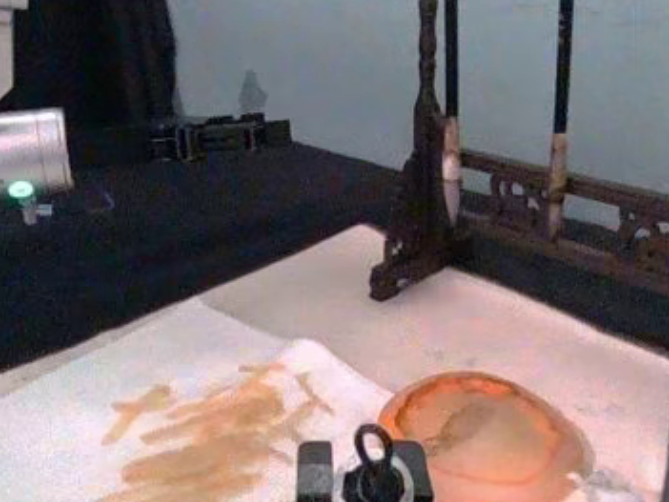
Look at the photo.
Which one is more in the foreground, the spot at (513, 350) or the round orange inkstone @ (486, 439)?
The round orange inkstone @ (486, 439).

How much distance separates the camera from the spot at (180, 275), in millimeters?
~630 millimeters.

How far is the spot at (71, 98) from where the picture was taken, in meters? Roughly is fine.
~1.10 meters.

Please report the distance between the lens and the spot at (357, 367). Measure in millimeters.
~492 millimeters.

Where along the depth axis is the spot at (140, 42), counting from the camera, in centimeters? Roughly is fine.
~111 centimeters.

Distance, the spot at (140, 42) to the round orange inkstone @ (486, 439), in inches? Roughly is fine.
~35 inches.

